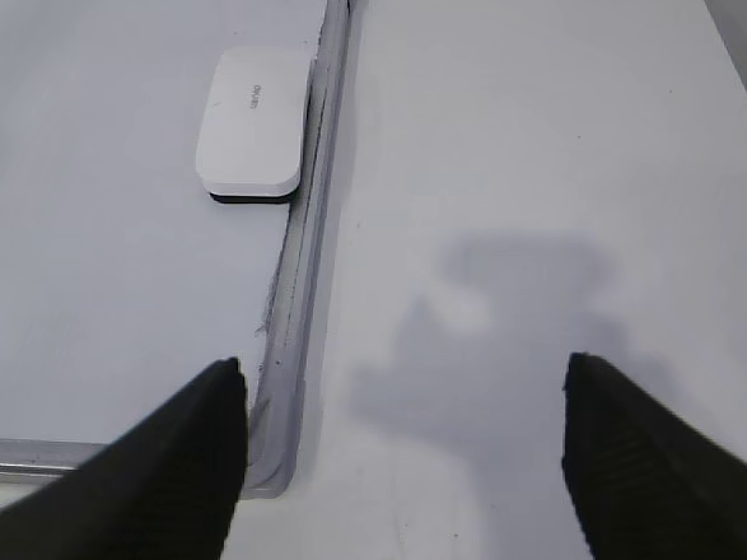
1. Operator question: is the eraser at (x=255, y=121) to the gripper's left in this view? Write 1 for yes and 0 for no.
1
2. After going 70 centimeters forward, am I still short of the eraser at (x=255, y=121)? Write 1 for yes and 0 for no.
0
